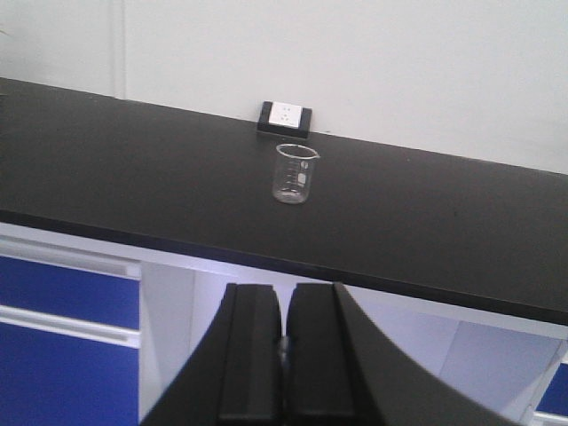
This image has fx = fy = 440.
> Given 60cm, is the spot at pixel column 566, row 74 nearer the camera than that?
No.
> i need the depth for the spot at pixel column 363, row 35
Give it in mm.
1186mm.
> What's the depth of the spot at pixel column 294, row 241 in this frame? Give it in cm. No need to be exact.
70cm.
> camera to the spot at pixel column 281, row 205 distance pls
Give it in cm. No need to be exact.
81cm.
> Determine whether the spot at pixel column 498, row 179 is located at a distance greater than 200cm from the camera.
No.
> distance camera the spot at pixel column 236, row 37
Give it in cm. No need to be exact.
122cm.
